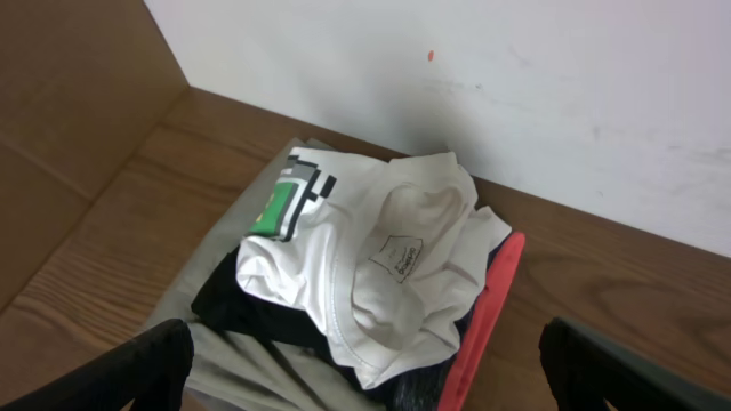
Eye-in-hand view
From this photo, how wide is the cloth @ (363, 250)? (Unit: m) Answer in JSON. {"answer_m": 0.218}
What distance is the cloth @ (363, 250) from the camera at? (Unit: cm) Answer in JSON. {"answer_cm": 34.0}
